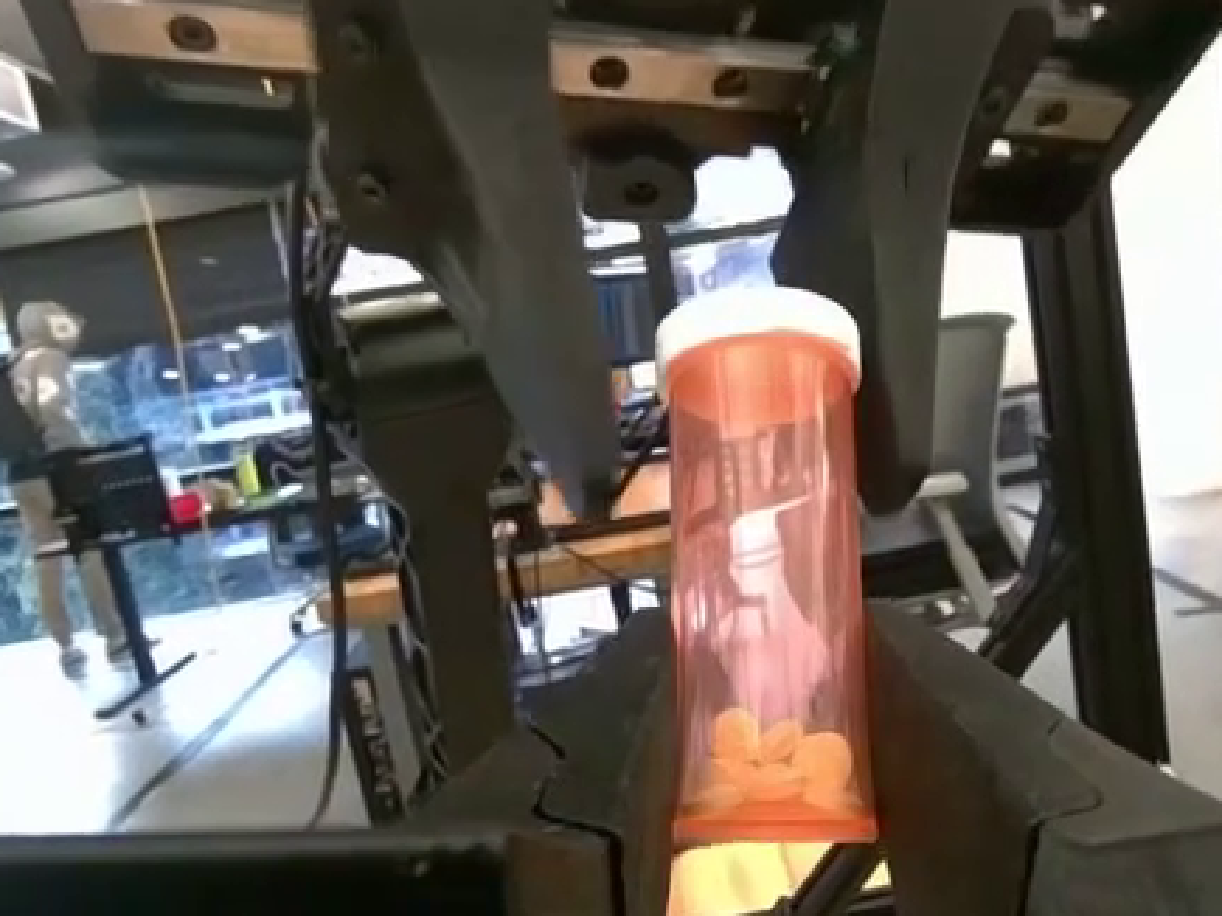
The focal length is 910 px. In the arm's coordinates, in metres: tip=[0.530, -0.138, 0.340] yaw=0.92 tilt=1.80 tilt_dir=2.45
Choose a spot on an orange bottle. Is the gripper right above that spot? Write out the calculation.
Orange bottle: pixel (757, 347)
Going straight down, the gripper lands at: (759, 651)
Gap right in the image ≈ 0.005 m
Gap up in the image ≈ 0.001 m
Image right, in the arm's axes = (cos(yaw), sin(yaw)) = (cos(0.92), sin(0.92)) = (0.606, 0.796)
Image up, in the arm's axes = (-sin(yaw), cos(yaw)) = (-0.796, 0.606)
Move = gap right * image right + gap up * image up = 0.005 * (0.606, 0.796) + 0.001 * (-0.796, 0.606) = (0.002, 0.005) m
Goal = tip + move = (0.530, -0.138) + (0.002, 0.005) = (0.532, -0.133) m
Distance to move = sqrt(0.002^2 + 0.005^2) = 0.005 m
Lined up (within 0.02 m)? 0.005 < 0.02, so yes
